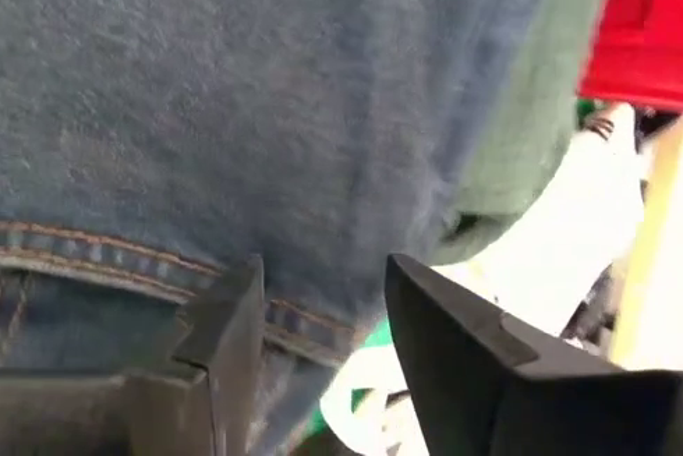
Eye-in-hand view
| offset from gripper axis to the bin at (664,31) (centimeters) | right: 20.2 and up: 5.9 |
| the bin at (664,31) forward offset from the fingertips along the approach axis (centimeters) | 17.6 |
